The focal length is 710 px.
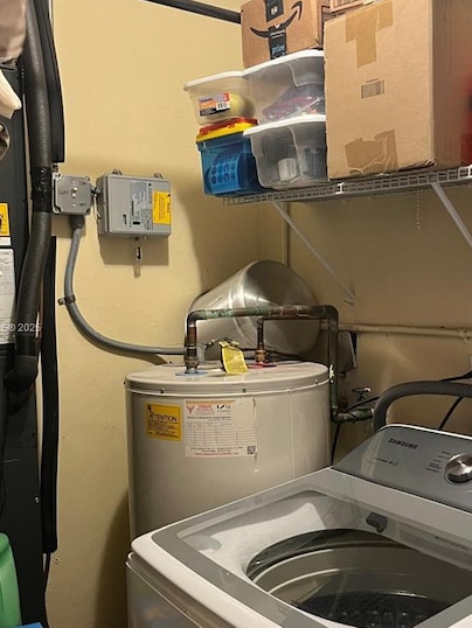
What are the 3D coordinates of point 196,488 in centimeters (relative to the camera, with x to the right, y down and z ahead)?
(-9, 42, 169)

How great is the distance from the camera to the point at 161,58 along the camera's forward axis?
228 cm

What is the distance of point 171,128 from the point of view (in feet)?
7.54

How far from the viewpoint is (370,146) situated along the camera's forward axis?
1.50 metres

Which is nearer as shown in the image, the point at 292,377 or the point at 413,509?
the point at 413,509

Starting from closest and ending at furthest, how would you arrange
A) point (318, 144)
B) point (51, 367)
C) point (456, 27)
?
point (456, 27), point (318, 144), point (51, 367)

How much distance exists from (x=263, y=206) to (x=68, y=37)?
0.83 meters

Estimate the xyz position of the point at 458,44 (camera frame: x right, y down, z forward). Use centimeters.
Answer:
(44, -53, 140)

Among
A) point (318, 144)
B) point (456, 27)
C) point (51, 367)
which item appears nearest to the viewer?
point (456, 27)

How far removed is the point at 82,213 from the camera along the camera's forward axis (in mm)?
2064

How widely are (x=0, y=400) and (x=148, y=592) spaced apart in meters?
0.72

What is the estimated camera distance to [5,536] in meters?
1.63

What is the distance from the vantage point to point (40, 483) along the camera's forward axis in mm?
2000

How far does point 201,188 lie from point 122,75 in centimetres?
42

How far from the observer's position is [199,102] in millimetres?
1961

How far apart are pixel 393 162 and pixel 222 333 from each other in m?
0.85

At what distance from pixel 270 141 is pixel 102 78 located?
0.66 m

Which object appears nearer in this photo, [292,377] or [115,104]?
[292,377]

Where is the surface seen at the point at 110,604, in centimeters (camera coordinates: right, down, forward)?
(-38, 89, 217)

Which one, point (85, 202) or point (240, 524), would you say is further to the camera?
point (85, 202)

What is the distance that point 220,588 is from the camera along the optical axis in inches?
46.7

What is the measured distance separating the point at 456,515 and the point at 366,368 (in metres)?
0.80

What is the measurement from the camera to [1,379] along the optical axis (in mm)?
1823
